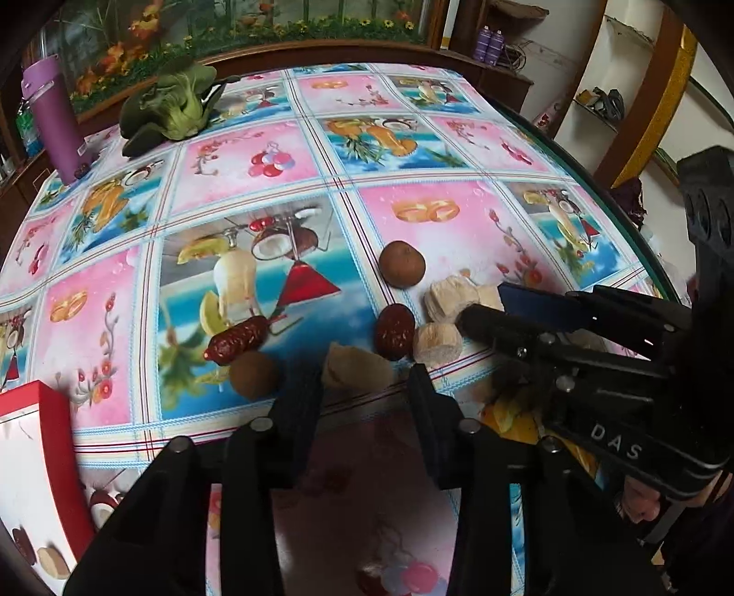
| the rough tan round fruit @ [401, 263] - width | 2.5 cm |
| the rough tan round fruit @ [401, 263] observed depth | 13.8 cm |
